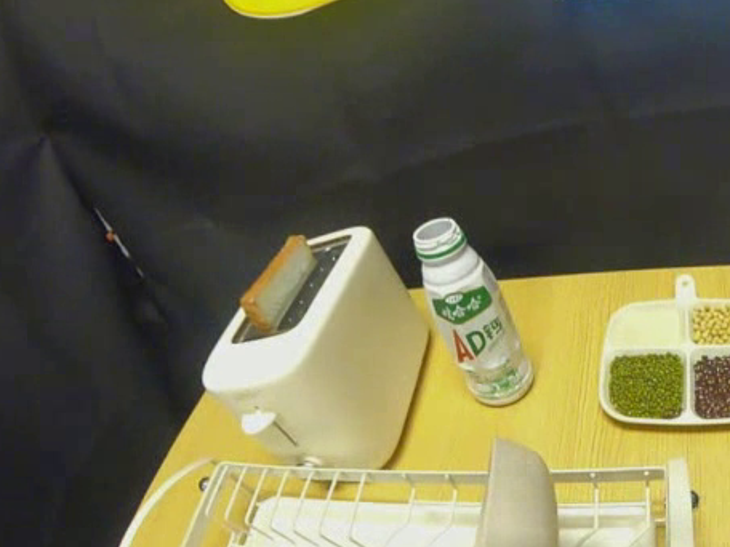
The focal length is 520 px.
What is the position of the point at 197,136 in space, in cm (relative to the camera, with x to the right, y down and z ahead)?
(-25.2, -23.0, 71.1)

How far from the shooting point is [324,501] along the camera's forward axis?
44.4cm

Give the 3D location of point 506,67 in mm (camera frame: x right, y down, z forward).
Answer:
(134, -270, 535)

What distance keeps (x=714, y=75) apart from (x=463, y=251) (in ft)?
1.20

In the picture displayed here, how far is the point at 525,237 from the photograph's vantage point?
0.65m

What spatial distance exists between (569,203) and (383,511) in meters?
0.45

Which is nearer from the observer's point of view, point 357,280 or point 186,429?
point 357,280

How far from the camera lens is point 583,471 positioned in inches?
10.90

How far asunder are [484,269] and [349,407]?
0.551 feet

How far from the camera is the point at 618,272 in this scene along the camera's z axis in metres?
0.58

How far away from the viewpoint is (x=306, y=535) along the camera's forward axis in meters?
0.42

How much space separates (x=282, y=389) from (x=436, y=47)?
1.447 feet

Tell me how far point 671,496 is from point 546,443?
20.1cm

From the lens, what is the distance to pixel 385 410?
46.1cm

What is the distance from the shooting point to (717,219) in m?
0.53

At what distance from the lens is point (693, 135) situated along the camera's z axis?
1.604ft

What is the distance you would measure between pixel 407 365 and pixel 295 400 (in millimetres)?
159

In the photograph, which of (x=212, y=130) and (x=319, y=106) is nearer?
(x=319, y=106)

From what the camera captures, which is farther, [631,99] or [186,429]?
[186,429]

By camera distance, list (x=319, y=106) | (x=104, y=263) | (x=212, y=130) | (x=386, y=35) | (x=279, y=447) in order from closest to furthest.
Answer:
(x=279, y=447) → (x=386, y=35) → (x=319, y=106) → (x=212, y=130) → (x=104, y=263)

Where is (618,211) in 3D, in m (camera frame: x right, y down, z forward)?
(0.297, -0.096, 0.582)

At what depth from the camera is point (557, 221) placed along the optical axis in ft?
2.04

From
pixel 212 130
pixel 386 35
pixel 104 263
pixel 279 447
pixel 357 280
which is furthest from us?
pixel 104 263
